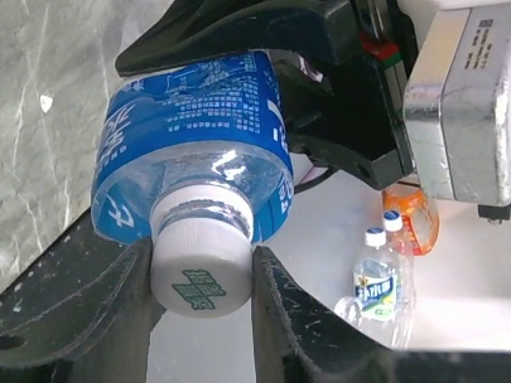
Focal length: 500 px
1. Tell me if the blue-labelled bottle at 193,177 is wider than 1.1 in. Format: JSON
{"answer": true}
